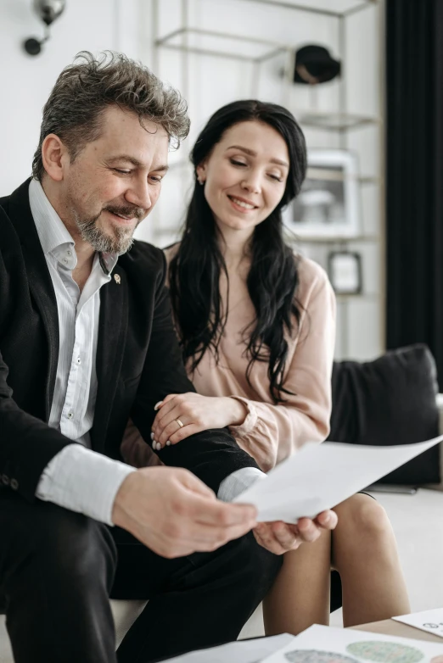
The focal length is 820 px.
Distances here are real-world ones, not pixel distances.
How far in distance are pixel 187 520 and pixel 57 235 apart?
0.61m

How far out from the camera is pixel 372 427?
7.70 feet

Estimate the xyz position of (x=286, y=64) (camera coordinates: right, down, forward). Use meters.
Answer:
(0.32, -1.30, 4.01)

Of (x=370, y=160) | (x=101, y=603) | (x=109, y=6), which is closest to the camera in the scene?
(x=101, y=603)

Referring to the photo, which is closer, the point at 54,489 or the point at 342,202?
the point at 54,489

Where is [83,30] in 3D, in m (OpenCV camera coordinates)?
(-0.60, -1.31, 3.59)

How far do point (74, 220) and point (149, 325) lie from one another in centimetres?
26

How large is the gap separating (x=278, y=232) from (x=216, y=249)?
0.17 m

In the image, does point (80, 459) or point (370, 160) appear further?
point (370, 160)

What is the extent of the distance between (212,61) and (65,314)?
280cm

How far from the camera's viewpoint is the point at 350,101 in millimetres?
4375

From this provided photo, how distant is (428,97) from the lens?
4027 mm

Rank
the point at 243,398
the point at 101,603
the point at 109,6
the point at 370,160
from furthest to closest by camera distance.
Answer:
the point at 370,160
the point at 109,6
the point at 243,398
the point at 101,603

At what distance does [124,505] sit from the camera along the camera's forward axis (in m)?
1.05

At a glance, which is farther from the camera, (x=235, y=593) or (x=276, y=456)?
(x=276, y=456)

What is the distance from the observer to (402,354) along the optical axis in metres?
2.48

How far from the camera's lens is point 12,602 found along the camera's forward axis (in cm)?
104

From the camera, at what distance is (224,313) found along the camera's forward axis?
6.40 ft

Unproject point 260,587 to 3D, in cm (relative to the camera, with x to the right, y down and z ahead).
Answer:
(7, 44, 140)

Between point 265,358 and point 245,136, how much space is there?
53 centimetres

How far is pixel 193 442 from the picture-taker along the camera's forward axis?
4.92 feet

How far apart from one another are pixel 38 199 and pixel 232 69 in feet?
9.14

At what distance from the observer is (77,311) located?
1458 mm
